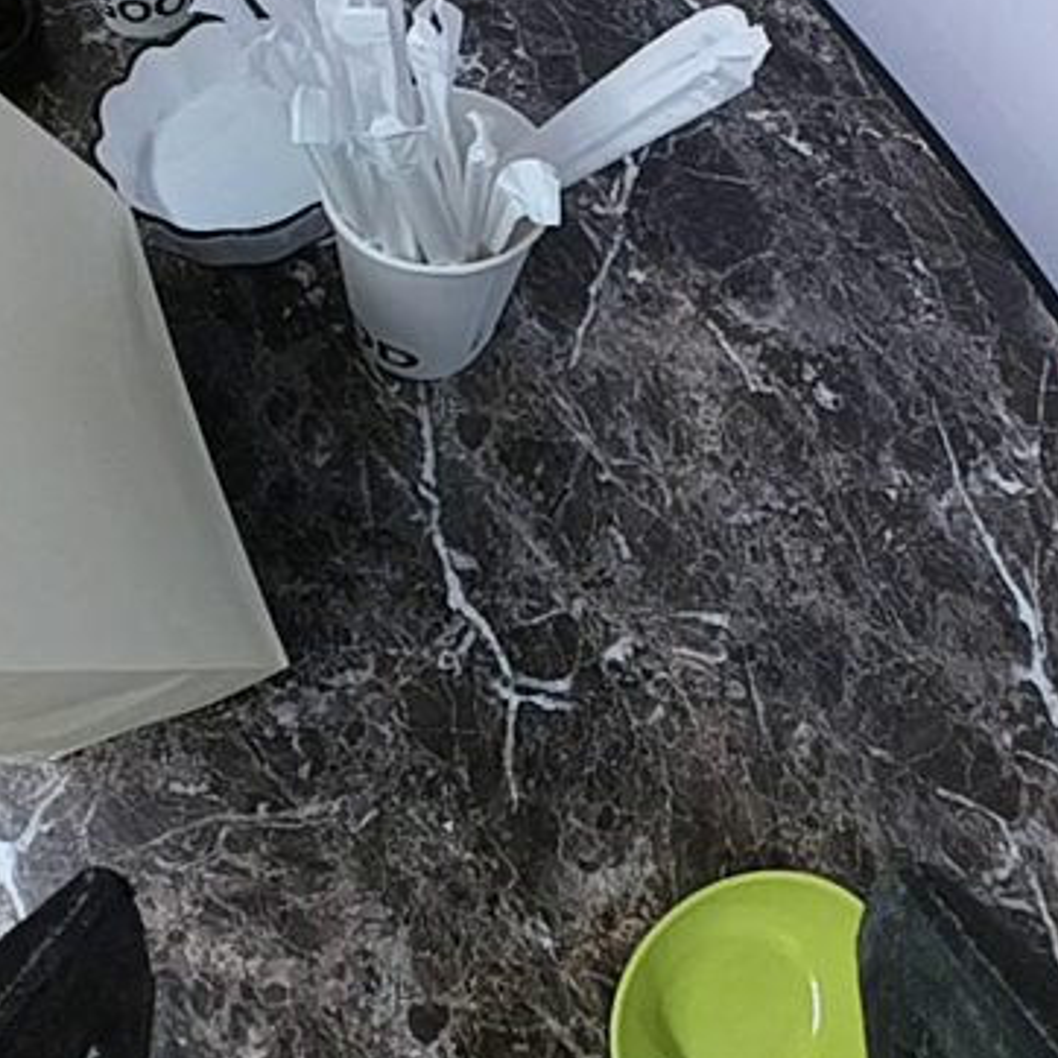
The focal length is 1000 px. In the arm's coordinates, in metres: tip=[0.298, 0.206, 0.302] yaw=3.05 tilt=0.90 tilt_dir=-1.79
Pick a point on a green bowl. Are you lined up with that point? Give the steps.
Green bowl: at (746, 1006)
Going straight down, the gripper lands at: (396, 883)
Gap right in the picture ≈ 0.134 m
Gap up in the picture ≈ -0.054 m
Picture right, in the arm's axes = (cos(yaw), sin(yaw)) = (cos(3.05), sin(3.05)) = (-0.996, 0.091)
Picture up, in the arm's axes = (-sin(yaw), cos(yaw)) = (-0.091, -0.996)
Move = gap right × picture right + gap up × picture up = 0.134 × (-0.996, 0.091) + (-0.054) × (-0.091, -0.996) = (-0.129, 0.066) m
Target = tip + move = (0.298, 0.206) + (-0.129, 0.066) = (0.169, 0.272) m
Distance to move = √((-0.129)² + 0.066²) = 0.145 m
Lined up (within 0.02 m)? 0.145 ≥ 0.02, so no
